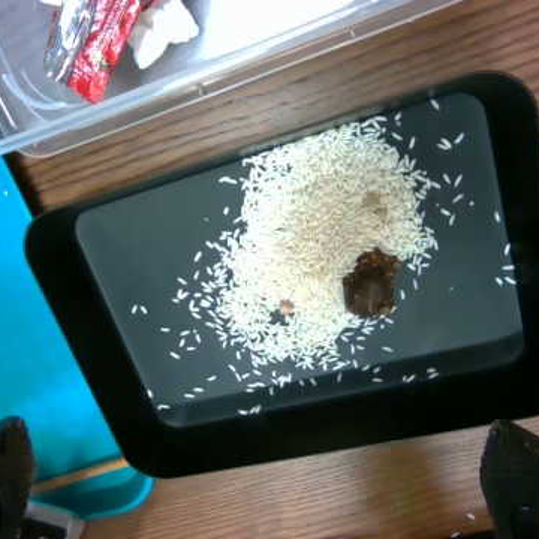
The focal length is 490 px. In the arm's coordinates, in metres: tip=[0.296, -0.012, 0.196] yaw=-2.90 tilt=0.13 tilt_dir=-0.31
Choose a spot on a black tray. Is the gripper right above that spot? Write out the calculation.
Black tray: at (479, 330)
Spot straight below the gripper: (295, 205)
Gap right in the picture ≈ 0.117 m
Gap up in the picture ≈ -0.074 m
Picture right, in the arm's axes = (cos(yaw), sin(yaw)) = (cos(-2.90), sin(-2.90)) = (-0.971, -0.239)
Picture up, in the arm's axes = (-sin(yaw), cos(yaw)) = (0.239, -0.971)
Move = gap right × picture right + gap up × picture up = 0.117 × (-0.971, -0.239) + (-0.074) × (0.239, -0.971) = (-0.131, 0.044) m
Target = tip + move = (0.296, -0.012) + (-0.131, 0.044) = (0.165, 0.032) m
Length of the move = √((-0.131)² + 0.044²) = 0.138 m
Lined up (within 0.02 m)? 0.138 ≥ 0.02, so no
